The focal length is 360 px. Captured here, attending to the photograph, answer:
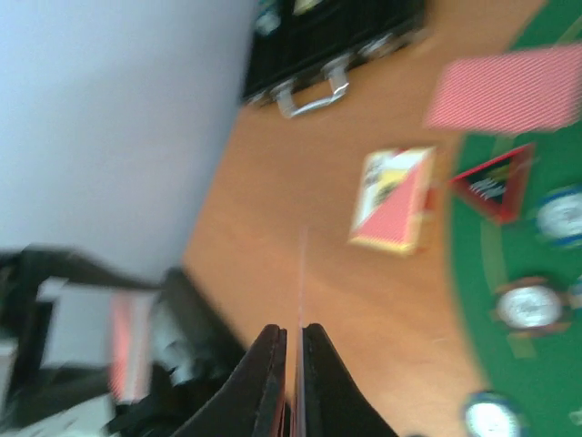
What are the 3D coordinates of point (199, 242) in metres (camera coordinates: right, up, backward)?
(-0.156, -0.042, -0.604)

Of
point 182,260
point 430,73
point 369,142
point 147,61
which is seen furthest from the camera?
point 182,260

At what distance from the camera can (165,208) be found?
648 millimetres

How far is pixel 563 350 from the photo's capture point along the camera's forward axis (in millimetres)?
228

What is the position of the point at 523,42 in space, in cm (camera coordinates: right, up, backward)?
(18.8, 14.2, -28.5)

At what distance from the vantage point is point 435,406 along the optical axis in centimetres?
28.0

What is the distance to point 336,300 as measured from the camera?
371 millimetres

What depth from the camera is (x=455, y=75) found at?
324 millimetres

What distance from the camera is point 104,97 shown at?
20.85 inches

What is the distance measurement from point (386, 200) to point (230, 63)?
43.6 cm

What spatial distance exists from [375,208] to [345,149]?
0.329 feet

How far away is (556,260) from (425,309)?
104 millimetres

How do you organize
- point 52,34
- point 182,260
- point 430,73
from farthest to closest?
point 182,260, point 52,34, point 430,73

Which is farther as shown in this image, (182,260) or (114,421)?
(182,260)

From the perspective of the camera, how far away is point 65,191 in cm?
54.3

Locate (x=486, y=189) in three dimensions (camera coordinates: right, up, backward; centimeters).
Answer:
(15.1, 2.2, -27.5)

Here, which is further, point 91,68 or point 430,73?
point 91,68

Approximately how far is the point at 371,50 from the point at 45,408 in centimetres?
41.7

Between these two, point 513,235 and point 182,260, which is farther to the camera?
point 182,260

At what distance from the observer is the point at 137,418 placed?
1.175ft

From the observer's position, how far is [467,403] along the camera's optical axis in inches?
10.22

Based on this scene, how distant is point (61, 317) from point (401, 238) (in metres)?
0.597

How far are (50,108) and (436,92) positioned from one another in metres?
0.504
